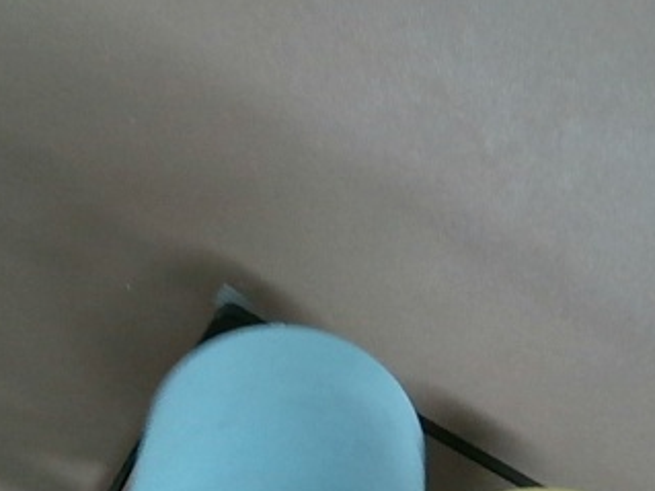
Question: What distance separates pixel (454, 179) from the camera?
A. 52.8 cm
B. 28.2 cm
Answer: B

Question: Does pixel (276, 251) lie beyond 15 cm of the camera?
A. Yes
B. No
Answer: A

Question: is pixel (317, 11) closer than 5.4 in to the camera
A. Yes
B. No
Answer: B

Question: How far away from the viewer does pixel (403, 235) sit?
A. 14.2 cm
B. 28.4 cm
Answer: B

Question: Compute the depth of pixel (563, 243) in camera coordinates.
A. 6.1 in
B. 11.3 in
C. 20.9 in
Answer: B

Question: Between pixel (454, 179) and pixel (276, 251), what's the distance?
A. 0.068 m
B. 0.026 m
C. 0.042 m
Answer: A

